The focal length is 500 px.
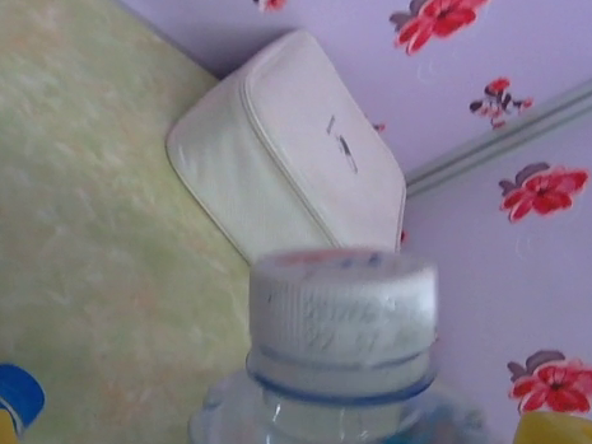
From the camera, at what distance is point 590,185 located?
0.727 metres

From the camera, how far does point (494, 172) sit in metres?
0.812

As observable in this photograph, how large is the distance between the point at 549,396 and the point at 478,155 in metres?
0.365

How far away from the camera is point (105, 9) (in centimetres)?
43.5

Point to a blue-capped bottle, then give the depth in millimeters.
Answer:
(3,392), 194 millimeters

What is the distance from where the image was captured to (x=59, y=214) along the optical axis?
30.2cm

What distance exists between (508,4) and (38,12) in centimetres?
50.2

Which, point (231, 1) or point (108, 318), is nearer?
point (108, 318)

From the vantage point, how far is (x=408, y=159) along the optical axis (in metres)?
0.825

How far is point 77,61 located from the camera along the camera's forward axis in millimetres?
376

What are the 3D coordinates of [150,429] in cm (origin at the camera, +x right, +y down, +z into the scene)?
(-8.7, 12.5, 28.9)

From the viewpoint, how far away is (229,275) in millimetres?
419

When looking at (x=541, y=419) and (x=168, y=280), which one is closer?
(x=541, y=419)

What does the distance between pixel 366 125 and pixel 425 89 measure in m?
0.146

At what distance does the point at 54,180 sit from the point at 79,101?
0.262ft

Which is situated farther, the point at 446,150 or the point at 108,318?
the point at 446,150

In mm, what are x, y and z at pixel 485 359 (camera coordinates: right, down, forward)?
(271, 198, 727)

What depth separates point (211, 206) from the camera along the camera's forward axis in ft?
1.385

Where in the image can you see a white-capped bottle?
[344,313]
